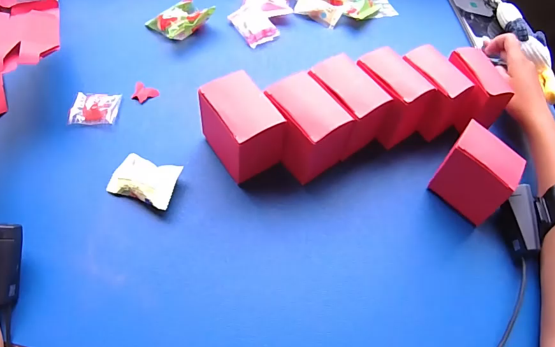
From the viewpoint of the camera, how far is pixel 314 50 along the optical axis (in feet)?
1.511

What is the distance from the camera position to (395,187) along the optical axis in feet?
1.214

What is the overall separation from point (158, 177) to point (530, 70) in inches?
16.65

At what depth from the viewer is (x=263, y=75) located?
0.436 m

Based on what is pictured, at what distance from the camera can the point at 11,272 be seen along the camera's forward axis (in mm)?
273

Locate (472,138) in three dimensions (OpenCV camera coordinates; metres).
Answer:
(0.174, -0.032, 0.318)

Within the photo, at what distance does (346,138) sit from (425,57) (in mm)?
130

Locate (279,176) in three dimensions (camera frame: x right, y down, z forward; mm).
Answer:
(2, 3, 368)

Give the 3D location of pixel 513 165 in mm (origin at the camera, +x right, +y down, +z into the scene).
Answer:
(213, -9, 309)

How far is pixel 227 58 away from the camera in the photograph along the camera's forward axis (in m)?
0.444

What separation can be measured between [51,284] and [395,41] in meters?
0.480

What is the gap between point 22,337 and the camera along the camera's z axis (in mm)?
272

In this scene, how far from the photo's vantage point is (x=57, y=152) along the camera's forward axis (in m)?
0.364

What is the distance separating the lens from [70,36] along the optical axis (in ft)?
1.492

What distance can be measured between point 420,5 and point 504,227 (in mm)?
347

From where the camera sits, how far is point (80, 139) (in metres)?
0.377
